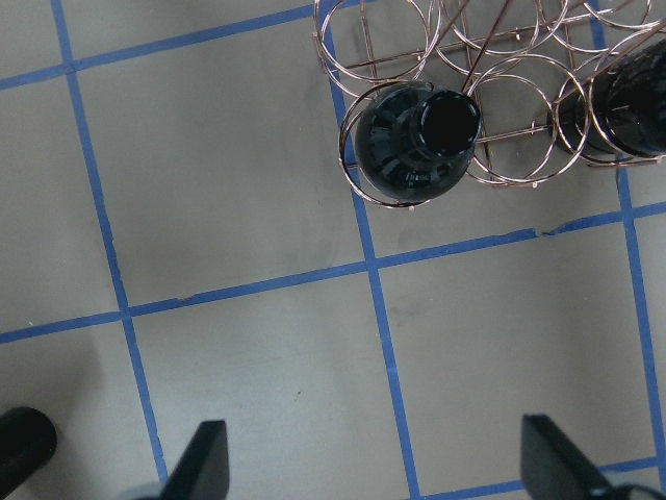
how far do my fingers have to go to hit the bottle at (x=419, y=129), each way -> Right: 0.021 metres, then up: 0.103 metres, then forward: 0.041 metres.
